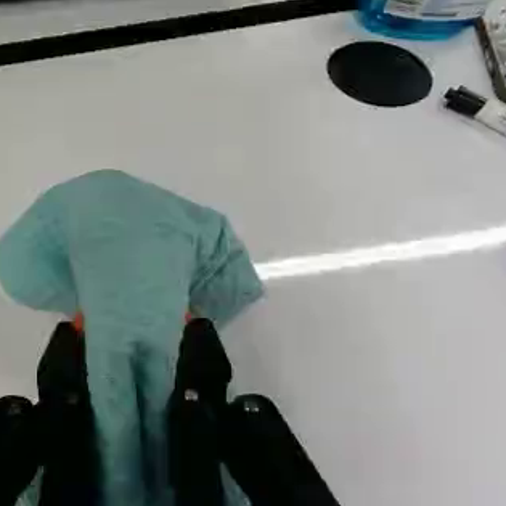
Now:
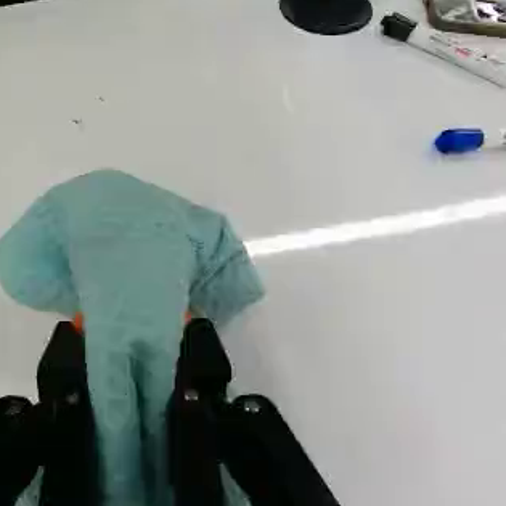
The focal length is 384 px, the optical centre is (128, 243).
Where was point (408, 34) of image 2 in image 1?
[476, 111]
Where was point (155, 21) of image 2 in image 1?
[190, 85]
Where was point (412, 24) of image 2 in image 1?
[480, 101]
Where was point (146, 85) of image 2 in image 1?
[184, 163]
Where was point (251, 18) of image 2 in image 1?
[297, 81]
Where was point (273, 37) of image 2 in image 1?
[322, 103]
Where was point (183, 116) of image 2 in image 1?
[226, 202]
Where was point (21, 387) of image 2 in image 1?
out of view
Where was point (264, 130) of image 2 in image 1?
[319, 224]
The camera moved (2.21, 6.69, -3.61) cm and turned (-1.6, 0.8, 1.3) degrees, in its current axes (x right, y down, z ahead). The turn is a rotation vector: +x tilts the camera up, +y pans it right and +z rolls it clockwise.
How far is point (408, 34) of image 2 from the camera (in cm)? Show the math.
Match in image 1: (476, 111)
Lens distortion: too large to triangulate
Estimated depth ≈ 34.4 cm
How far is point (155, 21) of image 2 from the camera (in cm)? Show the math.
Match in image 1: (190, 85)
Lens distortion: small
Corrected for the turn = (190, 85) rotated by (1.6, -0.8, -1.3) degrees = (181, 71)
Shift in y = 71 − 21 = 50 px
Pixels from centre = 71 − 243 = -172 px
Depth = (focal length × move down − pixels from centre × move ahead) / shift = (384 × 6.69 − (-172) × (-3.61)) / 50 = (2568.96 − 620.92) / 50 = 1948.04 / 50 = 39.0 cm
